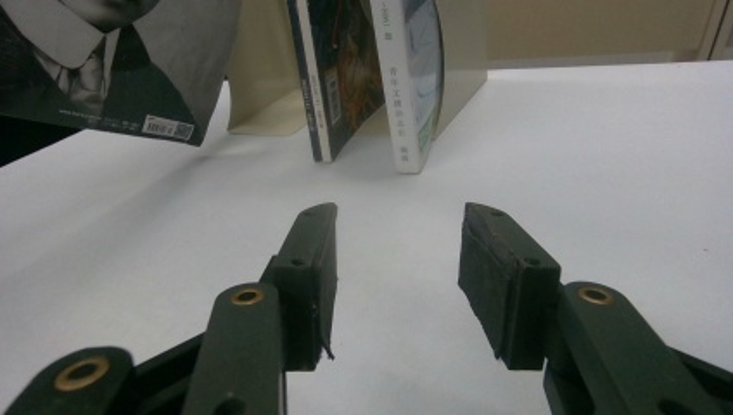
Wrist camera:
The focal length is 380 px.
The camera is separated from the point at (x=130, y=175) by 35.0 centimeters.
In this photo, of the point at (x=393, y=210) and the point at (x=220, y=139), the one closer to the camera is the point at (x=393, y=210).
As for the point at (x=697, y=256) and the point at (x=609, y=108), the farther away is the point at (x=609, y=108).
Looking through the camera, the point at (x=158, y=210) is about 28.4 centimeters away.
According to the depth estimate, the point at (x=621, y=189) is 20.5 centimeters from the camera.
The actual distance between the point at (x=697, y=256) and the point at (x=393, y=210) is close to 14.5 centimeters.
